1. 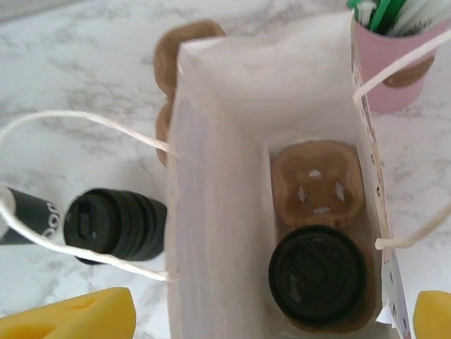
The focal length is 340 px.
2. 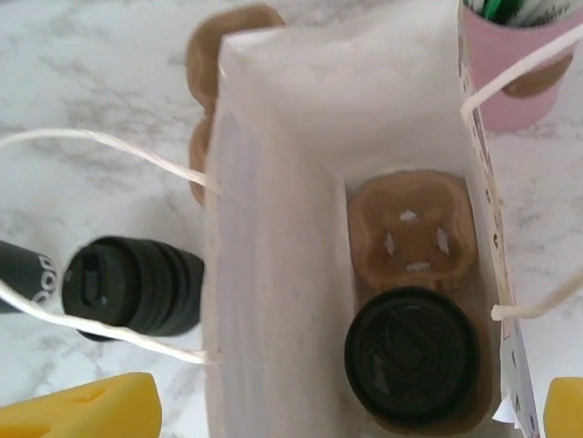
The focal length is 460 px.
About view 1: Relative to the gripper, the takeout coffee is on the right.
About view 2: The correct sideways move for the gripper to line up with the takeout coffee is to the right.
